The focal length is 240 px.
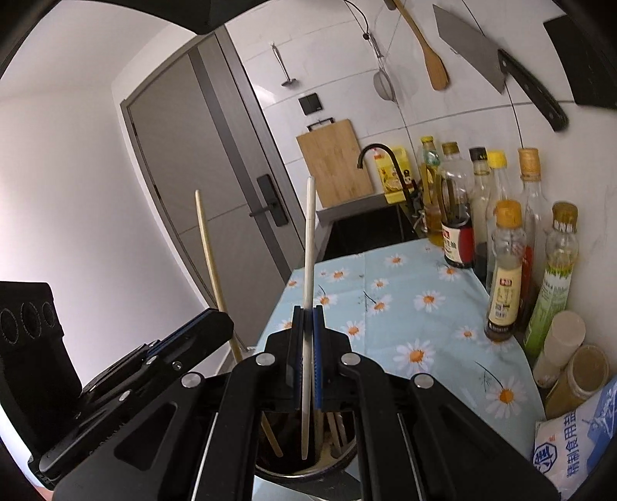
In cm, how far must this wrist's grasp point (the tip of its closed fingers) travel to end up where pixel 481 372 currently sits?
28.0

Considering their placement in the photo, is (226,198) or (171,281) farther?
(171,281)

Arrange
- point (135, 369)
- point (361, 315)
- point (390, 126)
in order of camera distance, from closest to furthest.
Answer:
point (135, 369), point (361, 315), point (390, 126)

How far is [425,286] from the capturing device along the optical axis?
43.6 cm

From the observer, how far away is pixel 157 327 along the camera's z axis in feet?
4.000

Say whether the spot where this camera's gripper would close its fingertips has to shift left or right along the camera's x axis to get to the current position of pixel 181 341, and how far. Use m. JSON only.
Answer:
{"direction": "left", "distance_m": 0.064}

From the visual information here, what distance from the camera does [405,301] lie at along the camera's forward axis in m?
0.425

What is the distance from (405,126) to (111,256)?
5.457 feet

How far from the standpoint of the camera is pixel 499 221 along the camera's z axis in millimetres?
202

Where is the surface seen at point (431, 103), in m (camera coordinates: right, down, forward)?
(0.341, -0.415, 0.481)

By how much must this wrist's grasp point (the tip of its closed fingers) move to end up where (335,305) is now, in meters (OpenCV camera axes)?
(0.062, 0.072, 0.374)

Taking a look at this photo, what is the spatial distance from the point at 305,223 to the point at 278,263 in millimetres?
304

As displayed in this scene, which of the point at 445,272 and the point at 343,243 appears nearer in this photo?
the point at 445,272

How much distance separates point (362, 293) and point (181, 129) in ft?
4.297

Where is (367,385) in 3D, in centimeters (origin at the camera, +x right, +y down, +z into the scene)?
(2.0, 4.2, 6.6)

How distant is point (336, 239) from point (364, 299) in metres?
0.494

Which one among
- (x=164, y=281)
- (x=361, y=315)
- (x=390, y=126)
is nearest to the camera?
(x=361, y=315)

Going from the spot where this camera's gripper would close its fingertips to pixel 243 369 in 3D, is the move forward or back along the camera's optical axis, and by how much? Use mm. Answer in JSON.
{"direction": "back", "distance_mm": 57}

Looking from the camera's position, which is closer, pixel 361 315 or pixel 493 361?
pixel 493 361

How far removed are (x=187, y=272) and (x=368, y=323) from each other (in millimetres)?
1461

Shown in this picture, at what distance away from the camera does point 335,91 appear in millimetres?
864

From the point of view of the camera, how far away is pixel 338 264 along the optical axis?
67.3 centimetres

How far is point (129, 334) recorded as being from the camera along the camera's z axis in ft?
3.333

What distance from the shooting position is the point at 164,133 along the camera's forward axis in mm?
1109

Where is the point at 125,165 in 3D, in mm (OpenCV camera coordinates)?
(-1207, -605, 1158)

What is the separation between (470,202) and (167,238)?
5.421 ft

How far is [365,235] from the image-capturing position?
3.454 feet
